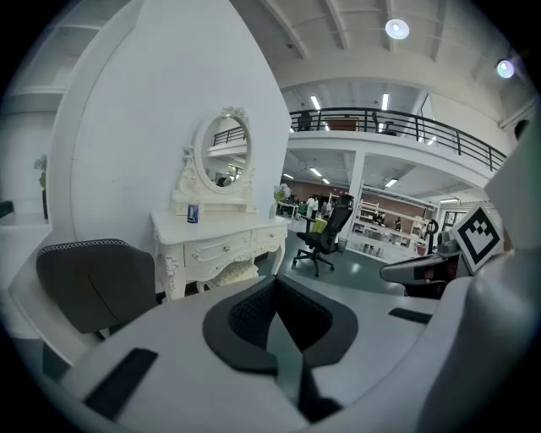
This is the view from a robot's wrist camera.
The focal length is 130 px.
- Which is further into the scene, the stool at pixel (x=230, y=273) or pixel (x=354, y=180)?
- My answer is pixel (x=354, y=180).
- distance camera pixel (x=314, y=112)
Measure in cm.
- 319.9 centimetres, roughly.
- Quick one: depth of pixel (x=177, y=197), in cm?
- Somewhere near 69.6 centimetres.
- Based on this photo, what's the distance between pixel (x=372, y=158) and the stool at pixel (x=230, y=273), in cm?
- Straight line: 402.0 centimetres.
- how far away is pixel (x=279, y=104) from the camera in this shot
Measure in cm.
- It's 124.9 centimetres away.
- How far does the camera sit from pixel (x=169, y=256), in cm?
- Roughly 41.4 centimetres from the viewpoint.
